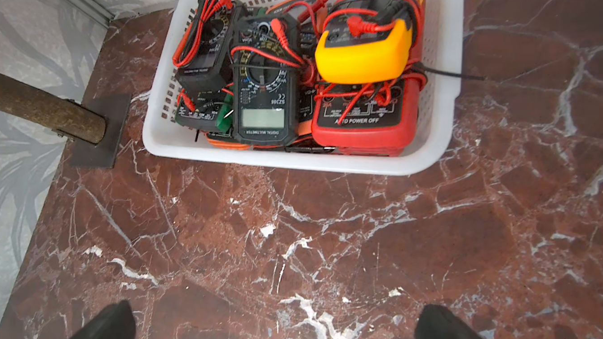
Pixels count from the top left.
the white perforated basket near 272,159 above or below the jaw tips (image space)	above
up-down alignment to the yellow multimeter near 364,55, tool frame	up by 4.5 centimeters
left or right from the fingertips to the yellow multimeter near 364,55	right
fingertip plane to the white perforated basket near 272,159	19.3 centimeters
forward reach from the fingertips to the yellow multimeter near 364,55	15.2 centimeters
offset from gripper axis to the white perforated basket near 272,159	left by 0.2 centimeters, down by 5.5 centimeters
